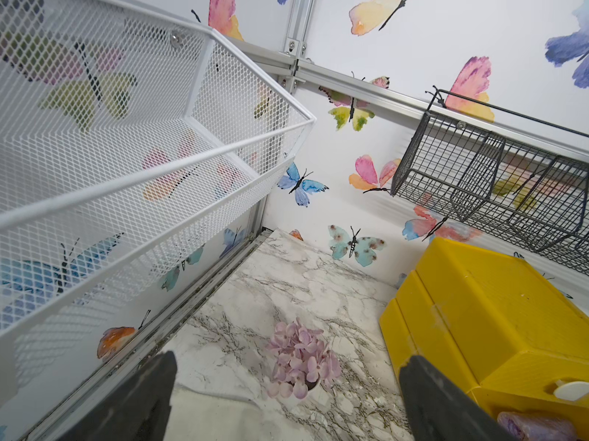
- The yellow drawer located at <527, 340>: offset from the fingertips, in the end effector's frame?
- Right by 264mm / down by 141mm / forward by 125mm.
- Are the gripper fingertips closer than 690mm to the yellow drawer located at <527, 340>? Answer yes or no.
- Yes.
